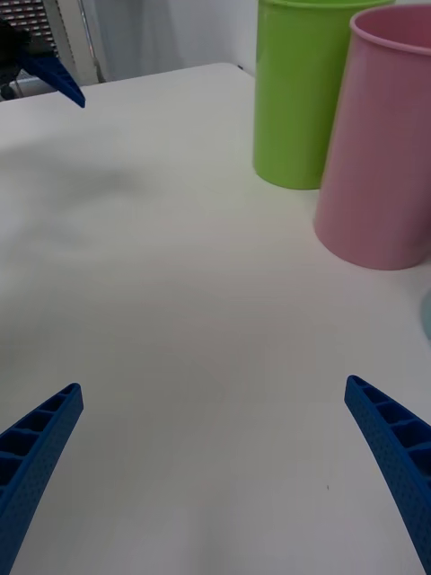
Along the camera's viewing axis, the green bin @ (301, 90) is 42 centimetres out.
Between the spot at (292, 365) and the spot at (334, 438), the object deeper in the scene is the spot at (292, 365).
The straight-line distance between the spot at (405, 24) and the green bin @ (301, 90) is 12 centimetres.
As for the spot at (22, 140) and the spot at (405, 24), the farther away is the spot at (22, 140).
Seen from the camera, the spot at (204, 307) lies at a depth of 38 centimetres.
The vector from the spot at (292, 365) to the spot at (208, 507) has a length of 14 centimetres.
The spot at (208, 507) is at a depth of 26 centimetres.
